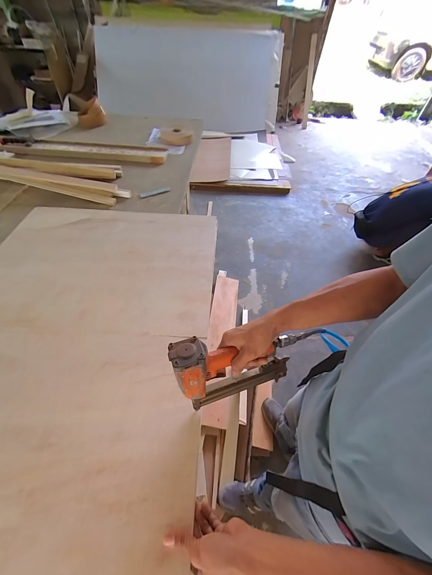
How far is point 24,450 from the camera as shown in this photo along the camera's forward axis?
1.474ft

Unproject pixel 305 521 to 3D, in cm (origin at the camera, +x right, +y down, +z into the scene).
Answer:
(16.3, 42.5, 43.9)

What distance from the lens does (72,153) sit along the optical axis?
1192 millimetres

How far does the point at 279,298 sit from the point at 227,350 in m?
1.236

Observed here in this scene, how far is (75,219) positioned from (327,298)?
0.877 metres

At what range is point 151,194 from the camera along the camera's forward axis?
3.324 feet

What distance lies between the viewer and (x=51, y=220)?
2.832 ft

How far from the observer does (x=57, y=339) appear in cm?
58.8

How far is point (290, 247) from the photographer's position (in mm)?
1945

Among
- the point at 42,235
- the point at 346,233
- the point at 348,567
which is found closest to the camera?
the point at 348,567

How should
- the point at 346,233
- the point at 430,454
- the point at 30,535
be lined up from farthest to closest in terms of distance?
the point at 346,233 > the point at 30,535 > the point at 430,454

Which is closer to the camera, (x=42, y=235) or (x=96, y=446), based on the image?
(x=96, y=446)

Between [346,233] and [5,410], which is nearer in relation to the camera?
[5,410]

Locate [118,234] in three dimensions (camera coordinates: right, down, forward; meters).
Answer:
(-0.334, -0.181, 0.826)

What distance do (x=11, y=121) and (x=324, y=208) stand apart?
230.9 cm

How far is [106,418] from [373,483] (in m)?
0.459

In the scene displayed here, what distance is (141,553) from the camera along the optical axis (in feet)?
1.223

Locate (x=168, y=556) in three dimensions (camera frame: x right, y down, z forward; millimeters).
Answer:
(-72, 411, 369)

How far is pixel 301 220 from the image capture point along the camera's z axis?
7.075ft

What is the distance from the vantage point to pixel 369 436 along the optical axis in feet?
1.004

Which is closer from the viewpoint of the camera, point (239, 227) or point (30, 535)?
point (30, 535)

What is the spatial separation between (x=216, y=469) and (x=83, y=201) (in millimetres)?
1233

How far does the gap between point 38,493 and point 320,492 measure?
46.2 cm
